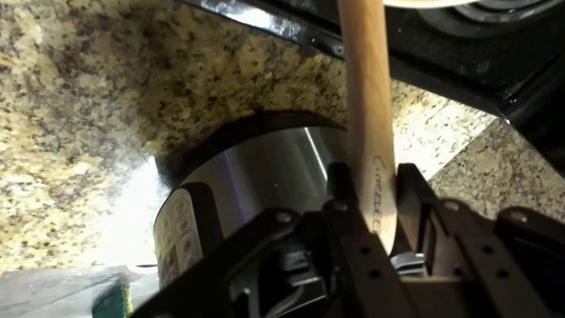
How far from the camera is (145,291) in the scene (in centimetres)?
94.6

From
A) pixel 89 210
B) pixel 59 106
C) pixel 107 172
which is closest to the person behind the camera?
pixel 59 106

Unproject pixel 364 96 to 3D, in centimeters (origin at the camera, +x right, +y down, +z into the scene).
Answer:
(3.2, -2.5, 15.5)

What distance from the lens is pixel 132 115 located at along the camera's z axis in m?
0.346

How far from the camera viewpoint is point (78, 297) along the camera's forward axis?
0.868 m

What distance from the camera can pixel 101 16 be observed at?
0.273 m

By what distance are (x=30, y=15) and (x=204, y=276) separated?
246mm

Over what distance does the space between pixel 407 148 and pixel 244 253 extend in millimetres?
458

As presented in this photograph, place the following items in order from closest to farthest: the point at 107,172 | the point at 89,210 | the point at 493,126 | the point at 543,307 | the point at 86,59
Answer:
the point at 543,307, the point at 86,59, the point at 107,172, the point at 89,210, the point at 493,126

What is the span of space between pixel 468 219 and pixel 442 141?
454 mm

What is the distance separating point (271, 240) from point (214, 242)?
0.205m

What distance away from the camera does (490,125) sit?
0.542 metres

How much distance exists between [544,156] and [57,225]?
50.4cm

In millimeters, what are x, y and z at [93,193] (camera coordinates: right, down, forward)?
(-185, 34, 405)

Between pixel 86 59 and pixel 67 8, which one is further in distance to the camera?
pixel 86 59

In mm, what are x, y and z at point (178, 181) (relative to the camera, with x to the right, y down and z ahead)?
(-96, 21, 377)

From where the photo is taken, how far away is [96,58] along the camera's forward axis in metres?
0.296

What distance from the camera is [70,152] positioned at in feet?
1.166

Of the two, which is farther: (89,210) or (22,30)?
(89,210)

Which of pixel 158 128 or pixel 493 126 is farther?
pixel 493 126

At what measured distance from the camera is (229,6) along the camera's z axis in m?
0.228

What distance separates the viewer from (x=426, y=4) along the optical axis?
0.192 meters

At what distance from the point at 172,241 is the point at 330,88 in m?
0.204
